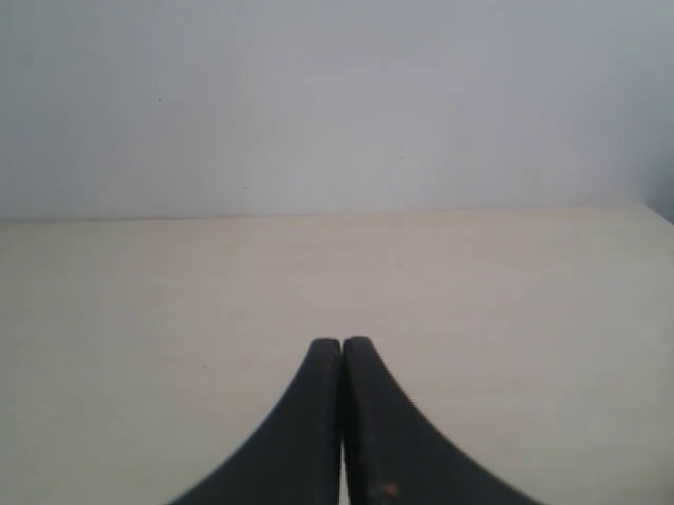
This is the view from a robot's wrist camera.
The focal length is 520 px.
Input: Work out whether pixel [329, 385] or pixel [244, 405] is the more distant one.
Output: pixel [244, 405]
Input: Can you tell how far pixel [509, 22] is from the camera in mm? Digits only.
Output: 601
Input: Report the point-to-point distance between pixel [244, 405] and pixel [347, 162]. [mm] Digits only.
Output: 373
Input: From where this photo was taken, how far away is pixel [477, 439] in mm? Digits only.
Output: 367
